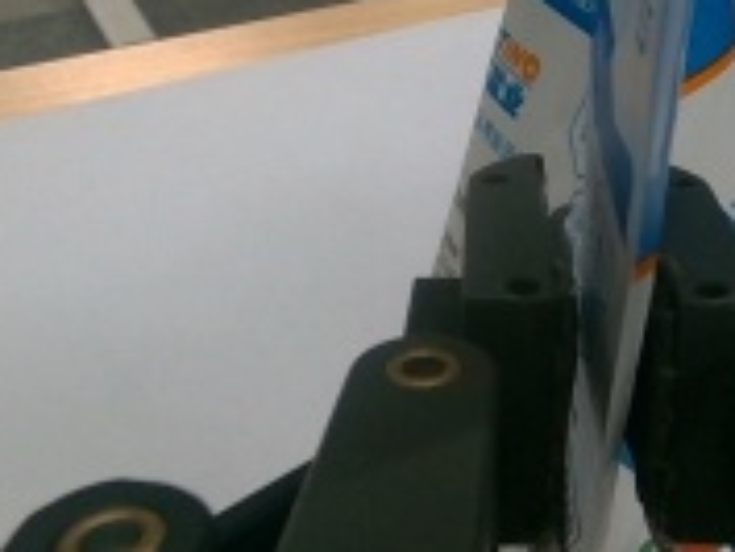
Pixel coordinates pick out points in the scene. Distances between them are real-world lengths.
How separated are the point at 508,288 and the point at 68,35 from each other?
4.934 ft

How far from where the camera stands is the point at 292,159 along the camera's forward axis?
0.990ft

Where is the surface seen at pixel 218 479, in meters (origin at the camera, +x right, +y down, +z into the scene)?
(-0.034, 0.047, 0.220)

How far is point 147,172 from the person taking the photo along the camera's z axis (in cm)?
29.3

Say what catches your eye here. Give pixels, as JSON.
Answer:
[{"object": "white-and-blue printed plastic stand-up pouch", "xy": [616, 72]}]

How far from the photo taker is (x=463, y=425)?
6.9 cm

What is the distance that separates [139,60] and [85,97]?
0.034 m

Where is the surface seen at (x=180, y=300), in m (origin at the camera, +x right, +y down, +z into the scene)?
(-0.049, 0.007, 0.257)

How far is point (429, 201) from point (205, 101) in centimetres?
8.7

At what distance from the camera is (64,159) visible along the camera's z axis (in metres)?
0.295

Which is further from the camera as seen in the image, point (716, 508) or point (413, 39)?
point (413, 39)

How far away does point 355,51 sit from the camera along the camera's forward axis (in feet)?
1.141

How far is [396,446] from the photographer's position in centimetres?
6.7

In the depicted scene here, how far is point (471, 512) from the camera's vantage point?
2.38 inches

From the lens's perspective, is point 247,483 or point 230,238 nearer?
point 247,483

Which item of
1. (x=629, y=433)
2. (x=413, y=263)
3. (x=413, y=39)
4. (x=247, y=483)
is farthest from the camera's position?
(x=413, y=39)

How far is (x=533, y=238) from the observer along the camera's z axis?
93mm
